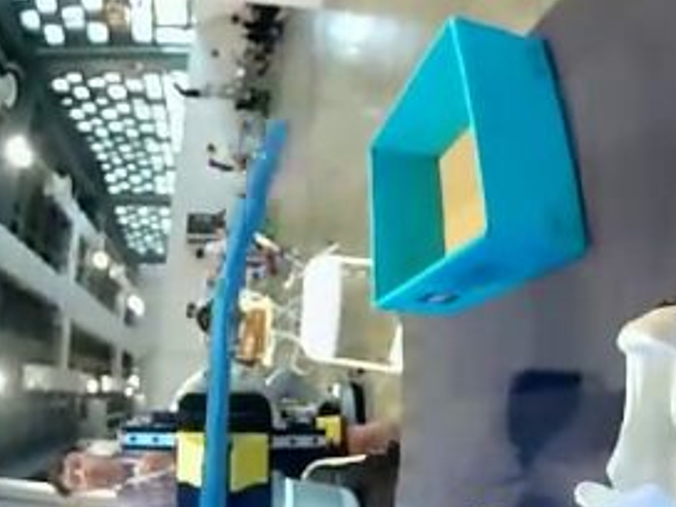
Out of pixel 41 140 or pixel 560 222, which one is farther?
pixel 41 140

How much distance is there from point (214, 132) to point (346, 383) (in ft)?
16.37

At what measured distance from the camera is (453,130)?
85.0 cm

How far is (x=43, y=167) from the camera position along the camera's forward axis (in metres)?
7.14

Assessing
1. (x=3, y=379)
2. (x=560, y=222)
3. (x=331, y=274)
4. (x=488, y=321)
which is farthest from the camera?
(x=3, y=379)

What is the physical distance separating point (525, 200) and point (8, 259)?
7772mm

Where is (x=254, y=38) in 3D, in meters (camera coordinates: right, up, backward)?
(-1.163, 3.274, -7.365)

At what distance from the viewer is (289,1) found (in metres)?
6.08

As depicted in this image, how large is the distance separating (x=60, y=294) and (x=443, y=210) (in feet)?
25.01

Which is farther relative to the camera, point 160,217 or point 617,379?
point 160,217

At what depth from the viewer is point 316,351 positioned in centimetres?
218.3

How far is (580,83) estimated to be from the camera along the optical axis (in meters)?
0.56

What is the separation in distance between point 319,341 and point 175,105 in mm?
6474

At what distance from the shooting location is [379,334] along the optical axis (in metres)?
2.92

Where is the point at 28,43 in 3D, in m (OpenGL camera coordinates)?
(-4.593, 3.458, -6.617)

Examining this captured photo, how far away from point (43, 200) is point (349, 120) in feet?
17.02

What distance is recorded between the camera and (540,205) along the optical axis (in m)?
0.54

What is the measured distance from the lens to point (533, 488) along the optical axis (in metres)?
0.58

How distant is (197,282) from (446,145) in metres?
6.85

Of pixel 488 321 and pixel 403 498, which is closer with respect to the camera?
pixel 488 321

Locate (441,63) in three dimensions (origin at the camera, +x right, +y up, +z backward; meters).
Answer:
(0.146, 0.267, -0.690)

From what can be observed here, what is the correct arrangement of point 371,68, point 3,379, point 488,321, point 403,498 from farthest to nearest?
1. point 3,379
2. point 371,68
3. point 403,498
4. point 488,321

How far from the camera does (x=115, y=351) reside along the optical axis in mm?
7322
